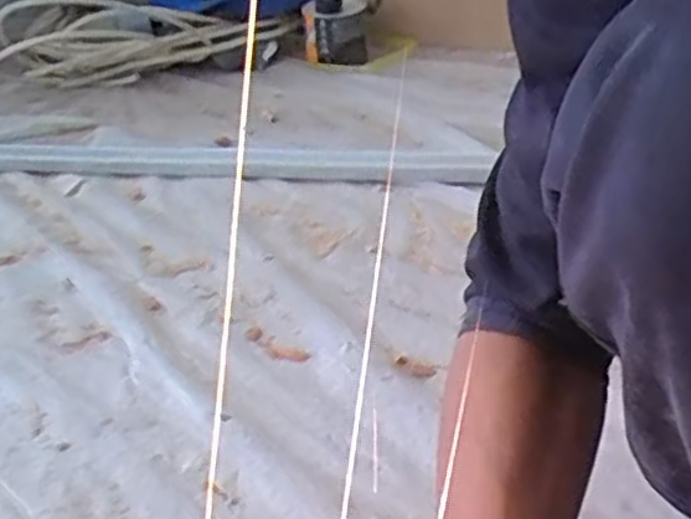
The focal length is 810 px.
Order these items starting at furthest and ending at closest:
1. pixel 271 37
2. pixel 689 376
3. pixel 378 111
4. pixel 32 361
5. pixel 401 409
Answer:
pixel 271 37 > pixel 378 111 > pixel 32 361 > pixel 401 409 > pixel 689 376

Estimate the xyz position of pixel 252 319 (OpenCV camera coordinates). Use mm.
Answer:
(-84, 55, 731)

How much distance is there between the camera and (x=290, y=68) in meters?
1.24

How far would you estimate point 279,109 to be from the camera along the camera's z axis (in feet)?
3.73

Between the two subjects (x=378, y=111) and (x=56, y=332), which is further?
(x=378, y=111)

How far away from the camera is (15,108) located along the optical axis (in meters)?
1.14

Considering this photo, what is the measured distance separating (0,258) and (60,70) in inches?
16.69

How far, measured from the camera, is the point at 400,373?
0.65 metres

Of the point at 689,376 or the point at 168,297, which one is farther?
the point at 168,297

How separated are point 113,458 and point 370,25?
0.88 m

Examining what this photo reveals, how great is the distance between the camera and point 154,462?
596mm

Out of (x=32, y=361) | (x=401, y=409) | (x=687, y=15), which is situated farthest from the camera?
(x=32, y=361)

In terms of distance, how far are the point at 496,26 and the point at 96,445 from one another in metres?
0.92

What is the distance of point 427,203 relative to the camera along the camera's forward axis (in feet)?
2.93

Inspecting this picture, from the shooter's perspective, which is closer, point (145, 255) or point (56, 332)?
point (56, 332)

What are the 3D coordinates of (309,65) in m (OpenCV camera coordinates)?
(-0.056, -0.298, 1.251)

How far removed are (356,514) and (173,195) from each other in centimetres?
50.5

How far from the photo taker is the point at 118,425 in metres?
0.63

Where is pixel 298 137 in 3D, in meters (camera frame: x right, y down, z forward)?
(-0.062, -0.160, 1.062)

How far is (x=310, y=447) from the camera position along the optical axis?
59.5cm

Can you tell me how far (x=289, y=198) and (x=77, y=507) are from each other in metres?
0.44

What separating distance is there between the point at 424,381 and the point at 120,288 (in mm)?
330

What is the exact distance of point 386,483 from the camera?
56.0 centimetres
